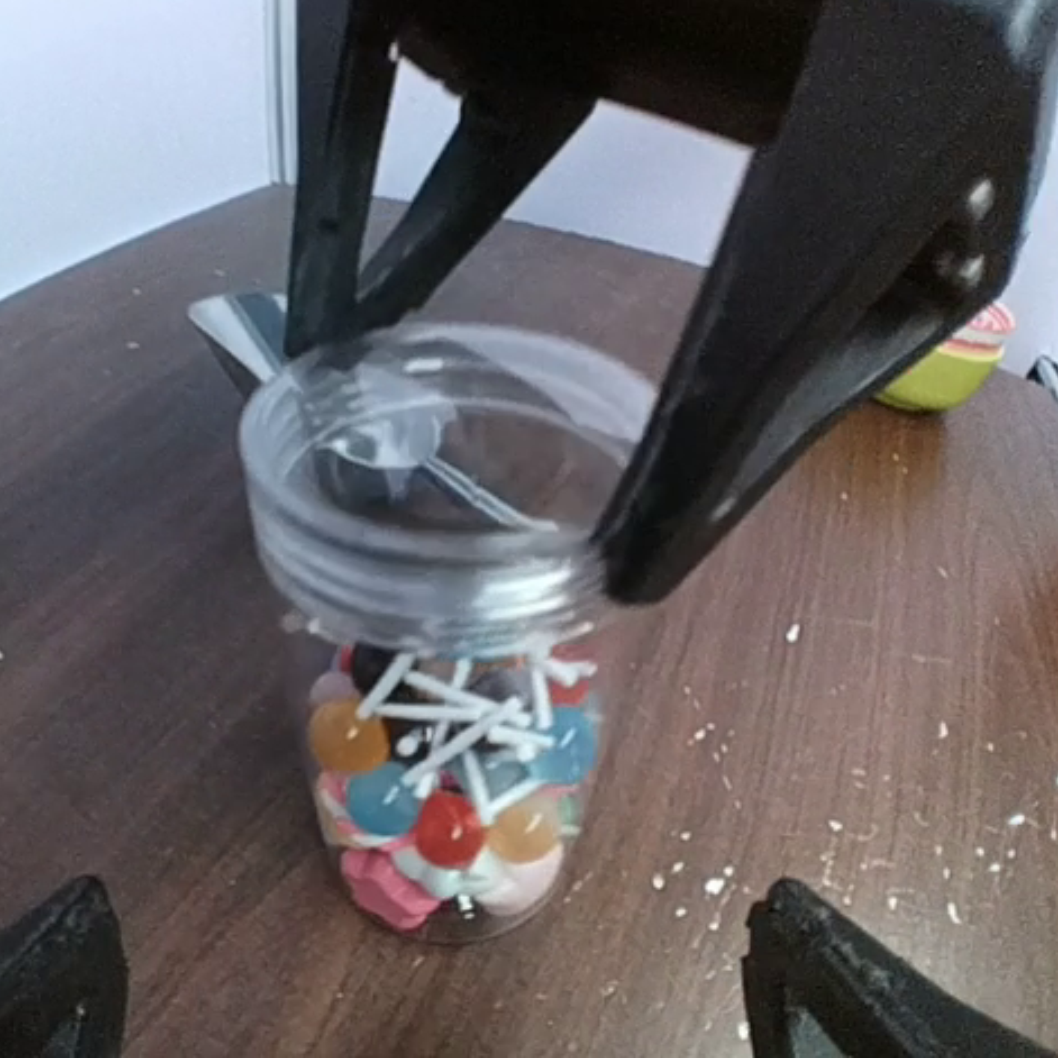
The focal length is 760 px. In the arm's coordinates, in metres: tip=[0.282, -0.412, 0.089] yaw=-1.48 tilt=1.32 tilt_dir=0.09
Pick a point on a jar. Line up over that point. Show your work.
Jar: at (416, 630)
Where the gripper would land: (424, 1056)
Gap right in the image ≈ -0.003 m
Gap up in the image ≈ 0.029 m
Image right, in the arm's axes = (cos(yaw), sin(yaw)) = (cos(-1.48), sin(-1.48)) = (0.091, -0.996)
Image up, in the arm's axes = (-sin(yaw), cos(yaw)) = (0.996, 0.091)
Move = gap right × image right + gap up × image up = -0.003 × (0.091, -0.996) + 0.029 × (0.996, 0.091) = (0.029, 0.006) m
Goal = tip + move = (0.282, -0.412) + (0.029, 0.006) = (0.311, -0.406) m
Distance to move = √(0.029² + 0.006²) = 0.030 m
Already lined up (within 0.02 m)? 0.030 ≥ 0.02, so no
